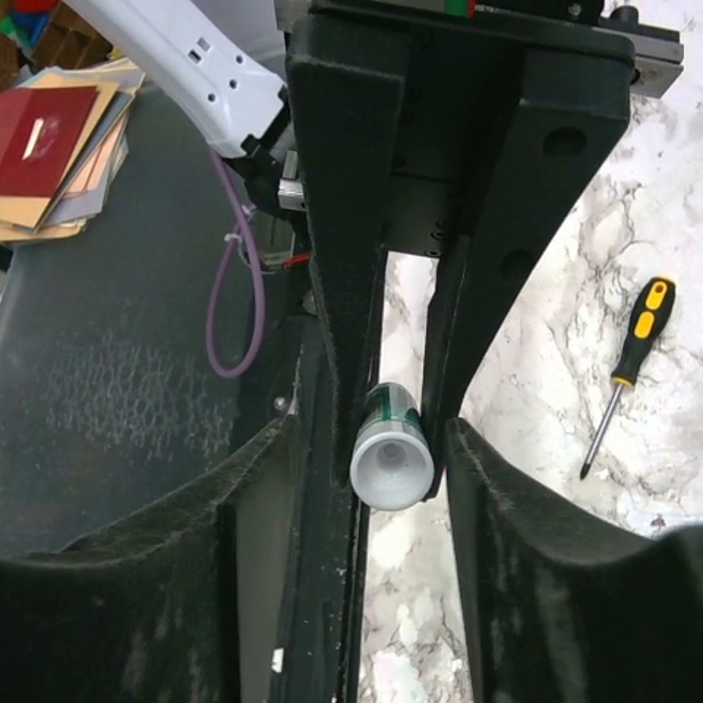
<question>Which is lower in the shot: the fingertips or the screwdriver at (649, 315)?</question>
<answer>In the shot, the fingertips appear lower than the screwdriver at (649, 315).</answer>
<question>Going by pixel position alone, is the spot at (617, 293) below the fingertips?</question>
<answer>No.</answer>
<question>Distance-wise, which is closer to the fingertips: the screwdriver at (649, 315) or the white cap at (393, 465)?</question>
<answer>I'd say the white cap.</answer>
